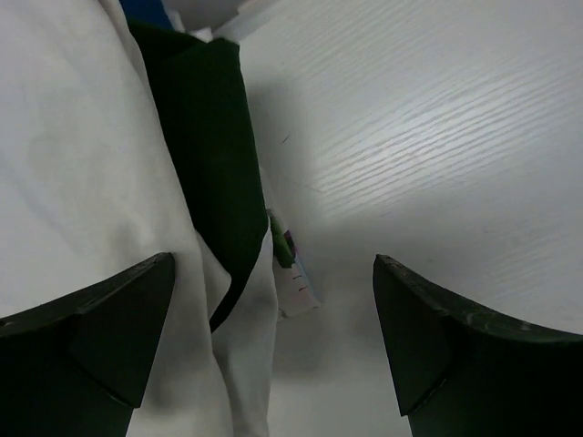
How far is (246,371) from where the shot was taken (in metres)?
0.171

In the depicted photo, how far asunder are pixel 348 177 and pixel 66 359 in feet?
0.652

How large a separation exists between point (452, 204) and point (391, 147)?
0.172ft

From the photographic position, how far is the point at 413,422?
0.103 m

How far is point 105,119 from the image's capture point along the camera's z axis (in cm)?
14.1

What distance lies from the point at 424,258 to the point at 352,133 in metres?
0.095

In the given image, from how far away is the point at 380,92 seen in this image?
23.1 cm

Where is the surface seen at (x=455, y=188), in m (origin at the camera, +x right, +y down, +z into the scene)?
(0.107, -0.021, 0.223)

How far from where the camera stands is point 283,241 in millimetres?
244

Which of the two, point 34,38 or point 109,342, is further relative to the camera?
point 34,38

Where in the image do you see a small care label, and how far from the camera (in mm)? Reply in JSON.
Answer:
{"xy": [297, 284], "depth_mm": 241}

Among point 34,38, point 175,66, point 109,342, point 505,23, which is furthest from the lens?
point 505,23

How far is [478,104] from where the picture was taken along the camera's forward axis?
0.700ft

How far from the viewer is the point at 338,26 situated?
23.6 centimetres

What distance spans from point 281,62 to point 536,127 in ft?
0.544

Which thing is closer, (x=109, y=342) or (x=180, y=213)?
(x=109, y=342)

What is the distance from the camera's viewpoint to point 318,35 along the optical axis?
0.241 metres

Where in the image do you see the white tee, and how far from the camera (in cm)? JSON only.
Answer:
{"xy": [82, 173], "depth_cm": 15.3}

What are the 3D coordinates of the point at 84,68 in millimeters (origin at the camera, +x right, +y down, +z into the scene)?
(-78, -60, 138)
